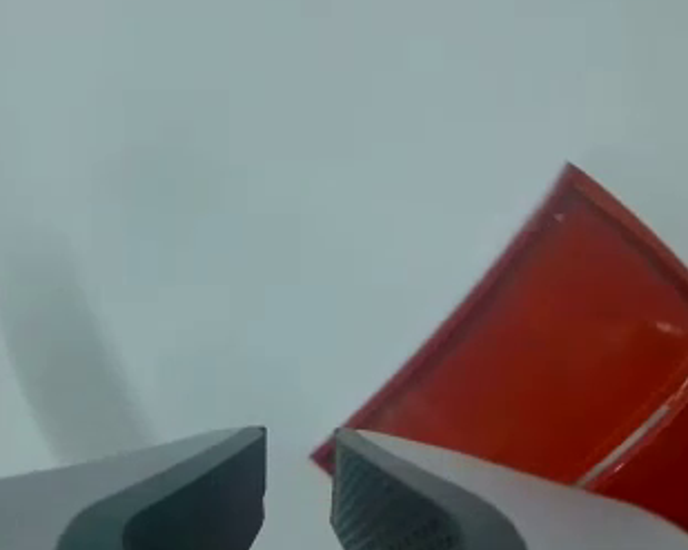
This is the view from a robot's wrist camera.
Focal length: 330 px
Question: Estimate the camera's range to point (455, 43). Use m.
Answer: 0.25 m

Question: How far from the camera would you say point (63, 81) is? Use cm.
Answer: 30 cm

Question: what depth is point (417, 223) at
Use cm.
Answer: 28 cm

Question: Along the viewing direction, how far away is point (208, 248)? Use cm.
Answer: 30 cm

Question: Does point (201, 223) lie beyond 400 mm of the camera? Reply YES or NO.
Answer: NO

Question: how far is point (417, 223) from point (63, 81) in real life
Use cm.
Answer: 45 cm

